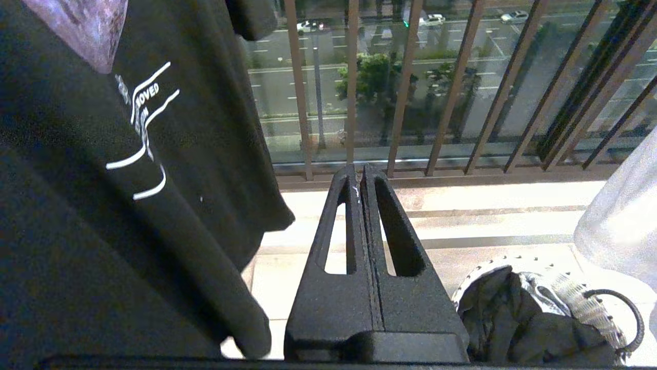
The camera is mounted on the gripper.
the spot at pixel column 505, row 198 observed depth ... 112.4 cm
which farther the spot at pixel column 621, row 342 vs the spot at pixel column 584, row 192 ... The spot at pixel column 584, row 192
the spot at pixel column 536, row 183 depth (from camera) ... 114.9 cm
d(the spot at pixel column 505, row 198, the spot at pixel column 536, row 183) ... 13.3 cm
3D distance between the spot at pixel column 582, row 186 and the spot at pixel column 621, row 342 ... 56.9 cm
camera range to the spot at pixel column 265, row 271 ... 121.8 cm
